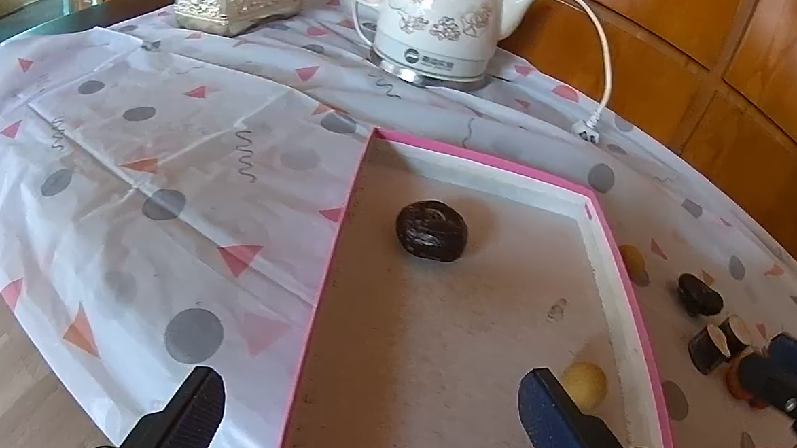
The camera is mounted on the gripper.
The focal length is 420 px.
Suppose a lens blur is added that grows stronger with distance from the camera. Which of the white teapot or the yellowish fruit located at (583, 381) would be less blurred? Answer: the yellowish fruit
Would the left-right distance between the white teapot and the yellowish fruit located at (583, 381) start shrinking if the white teapot rolled toward the right of the picture? Answer: yes
If the yellowish fruit located at (583, 381) and the white teapot swapped places, would the yellowish fruit located at (583, 381) end up farther left in the picture? Answer: yes
If a photographer sorted just the white teapot and the yellowish fruit located at (583, 381) into near and far layers, would the white teapot go in the background or the foreground? Answer: the background
